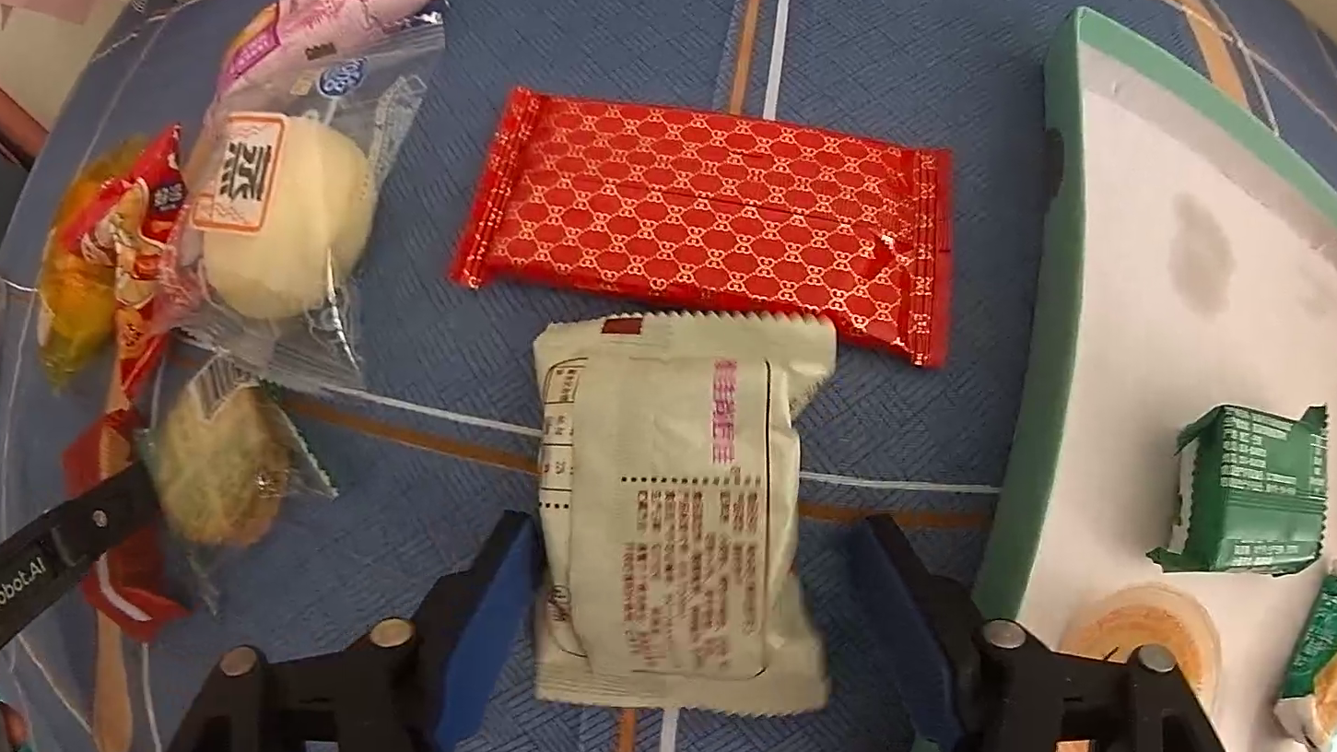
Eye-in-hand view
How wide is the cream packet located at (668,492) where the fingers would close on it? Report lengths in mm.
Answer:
Around 48 millimeters
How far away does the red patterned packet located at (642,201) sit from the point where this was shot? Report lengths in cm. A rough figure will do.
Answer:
Around 13 centimeters
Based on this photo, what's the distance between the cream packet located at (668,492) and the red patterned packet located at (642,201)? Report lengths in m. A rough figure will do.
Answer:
Around 0.07 meters
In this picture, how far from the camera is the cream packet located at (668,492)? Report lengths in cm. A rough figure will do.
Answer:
Around 10 centimeters
